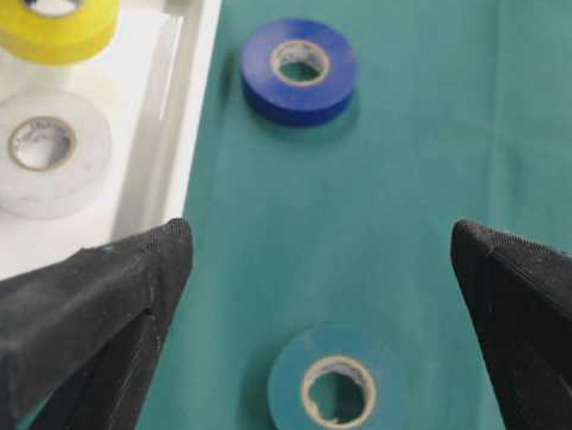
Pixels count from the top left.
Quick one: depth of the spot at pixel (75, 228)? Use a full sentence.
The scene depth at the spot at pixel (75, 228) is 43.4 centimetres.

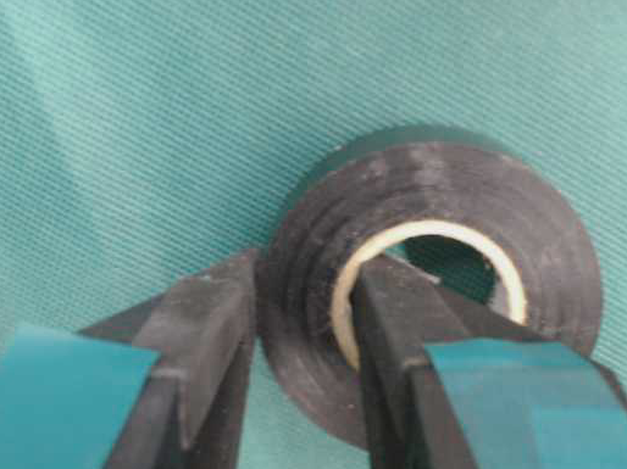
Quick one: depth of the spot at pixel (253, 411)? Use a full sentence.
The scene depth at the spot at pixel (253, 411) is 17.8 centimetres.

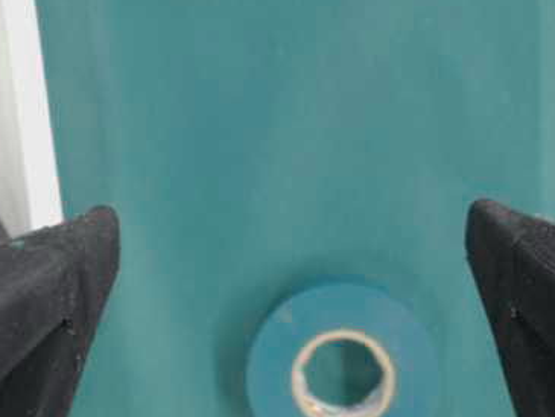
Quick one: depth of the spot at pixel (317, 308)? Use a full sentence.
The scene depth at the spot at pixel (317, 308) is 35.7 centimetres.

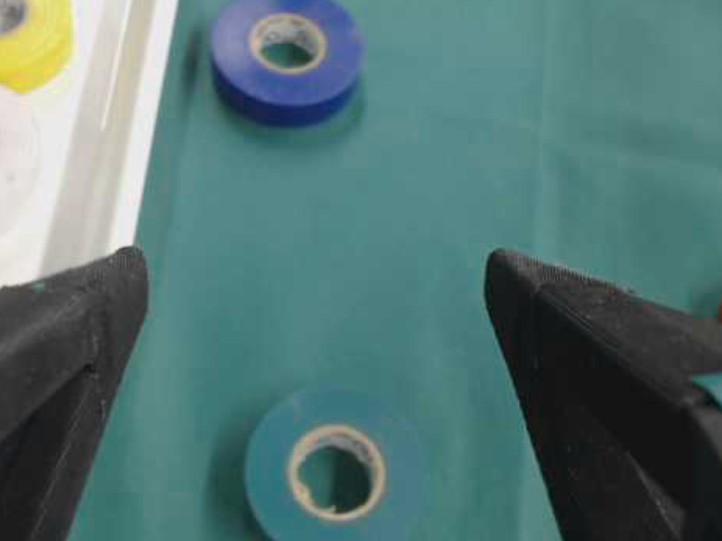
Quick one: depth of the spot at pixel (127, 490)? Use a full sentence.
The scene depth at the spot at pixel (127, 490) is 38.8 centimetres.

